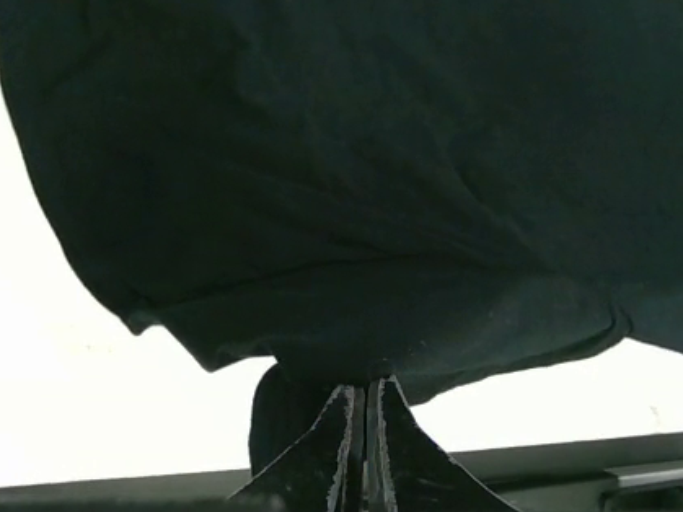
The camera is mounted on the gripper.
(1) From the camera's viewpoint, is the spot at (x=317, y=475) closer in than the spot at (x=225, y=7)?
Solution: yes
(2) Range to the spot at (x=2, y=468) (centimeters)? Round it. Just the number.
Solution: 32
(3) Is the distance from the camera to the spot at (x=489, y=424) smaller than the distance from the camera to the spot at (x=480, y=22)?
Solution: no
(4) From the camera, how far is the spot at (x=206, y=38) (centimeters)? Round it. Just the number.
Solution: 31
